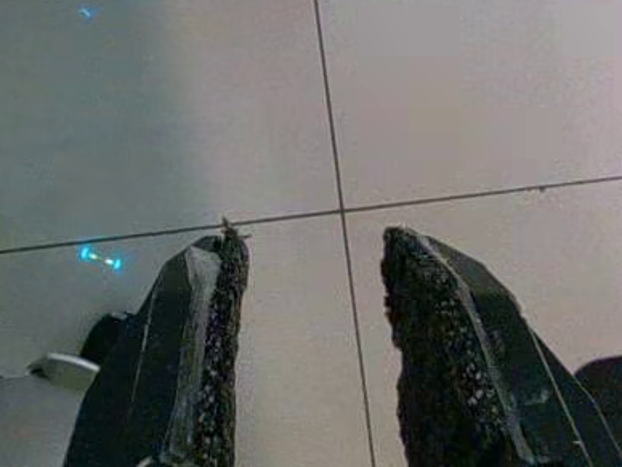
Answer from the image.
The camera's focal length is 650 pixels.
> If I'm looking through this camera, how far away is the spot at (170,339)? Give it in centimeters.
8.1 centimeters
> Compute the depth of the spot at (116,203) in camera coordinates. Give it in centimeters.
66.4 centimeters
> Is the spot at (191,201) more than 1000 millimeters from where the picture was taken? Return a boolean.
false
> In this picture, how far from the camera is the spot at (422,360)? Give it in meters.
0.095 meters
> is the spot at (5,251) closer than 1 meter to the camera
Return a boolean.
true
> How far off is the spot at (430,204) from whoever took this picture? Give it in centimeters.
72.4 centimeters
